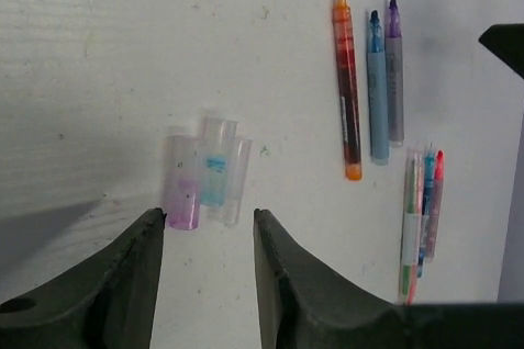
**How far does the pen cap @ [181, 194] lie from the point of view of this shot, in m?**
0.184 metres.

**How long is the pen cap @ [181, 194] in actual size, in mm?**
40 millimetres.

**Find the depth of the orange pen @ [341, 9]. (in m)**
0.242 metres.

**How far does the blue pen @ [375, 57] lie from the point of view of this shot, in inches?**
10.8 inches.

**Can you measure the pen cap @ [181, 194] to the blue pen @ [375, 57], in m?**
0.165 metres.

